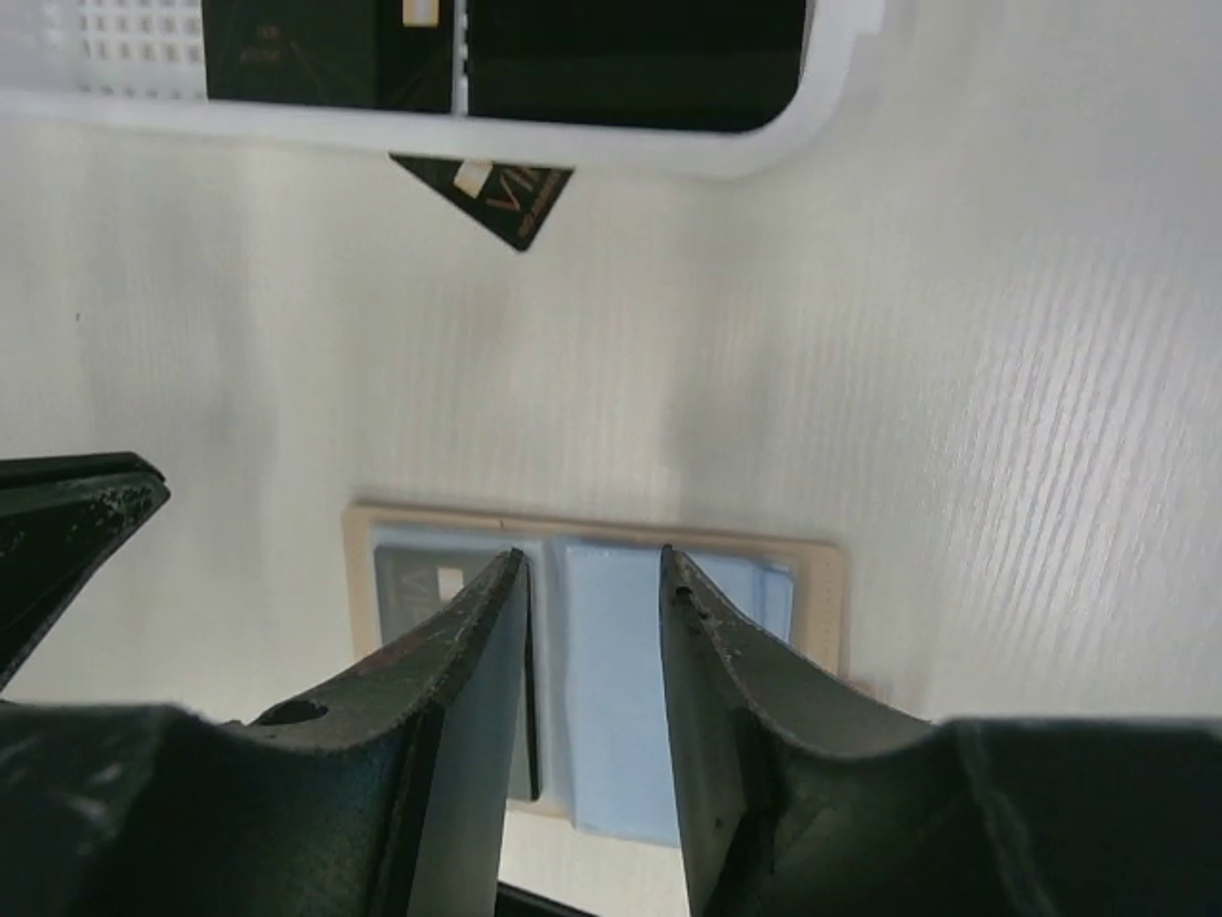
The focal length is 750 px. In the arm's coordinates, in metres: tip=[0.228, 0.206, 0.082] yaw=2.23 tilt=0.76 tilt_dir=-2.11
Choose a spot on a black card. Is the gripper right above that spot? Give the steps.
Black card: pixel (510, 199)
Where the gripper would land: (675, 495)
Offset right in the picture ~ -0.049 m
Offset up in the picture ~ 0.082 m
Picture right, in the arm's axes = (cos(yaw), sin(yaw)) = (cos(2.23), sin(2.23)) = (-0.612, 0.790)
Picture up, in the arm's axes = (-sin(yaw), cos(yaw)) = (-0.790, -0.612)
Move = offset right * picture right + offset up * picture up = -0.049 * (-0.612, 0.790) + 0.082 * (-0.790, -0.612) = (-0.035, -0.089) m
Target = tip + move = (0.228, 0.206) + (-0.035, -0.089) = (0.193, 0.117) m
Distance to move = sqrt((-0.035)**2 + (-0.089)**2) = 0.096 m
Lined up (within 0.02 m)? 0.096 >= 0.02, so no
